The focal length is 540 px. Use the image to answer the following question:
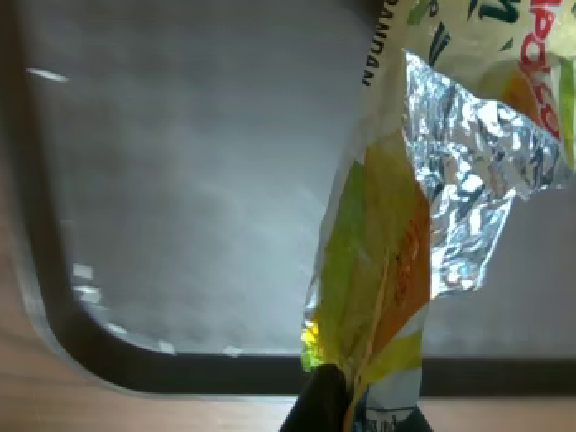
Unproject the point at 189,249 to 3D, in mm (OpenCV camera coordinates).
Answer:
(-39, 13, 226)

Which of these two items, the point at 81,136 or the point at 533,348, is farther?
the point at 533,348

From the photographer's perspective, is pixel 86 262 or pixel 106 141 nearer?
pixel 106 141

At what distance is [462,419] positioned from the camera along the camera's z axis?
269 millimetres

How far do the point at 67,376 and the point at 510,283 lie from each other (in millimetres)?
206

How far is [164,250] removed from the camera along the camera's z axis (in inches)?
8.91

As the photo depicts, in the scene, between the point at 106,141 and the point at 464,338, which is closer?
the point at 106,141

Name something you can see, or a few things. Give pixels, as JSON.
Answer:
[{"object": "wrapper", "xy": [376, 260]}]

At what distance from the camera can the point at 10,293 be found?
9.51 inches

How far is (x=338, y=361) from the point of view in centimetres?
7.6

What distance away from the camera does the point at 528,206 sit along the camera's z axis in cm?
20.8

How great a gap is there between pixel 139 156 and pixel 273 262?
67 mm

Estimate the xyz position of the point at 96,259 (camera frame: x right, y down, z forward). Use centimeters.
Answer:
(-7.7, 1.7, 23.0)

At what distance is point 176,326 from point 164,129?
90 mm

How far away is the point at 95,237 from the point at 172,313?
0.046 m

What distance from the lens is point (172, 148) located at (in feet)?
0.674

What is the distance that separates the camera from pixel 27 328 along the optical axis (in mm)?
250

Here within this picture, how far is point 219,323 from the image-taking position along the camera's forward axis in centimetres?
24.2
